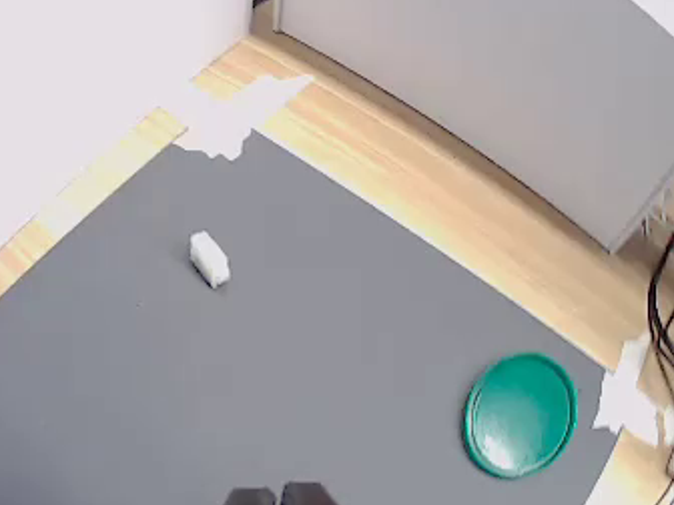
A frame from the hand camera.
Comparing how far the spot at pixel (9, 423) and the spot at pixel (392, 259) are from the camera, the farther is the spot at pixel (392, 259).
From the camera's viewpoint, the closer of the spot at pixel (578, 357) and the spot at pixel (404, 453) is the spot at pixel (404, 453).
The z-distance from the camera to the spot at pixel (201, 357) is 12.2 in.
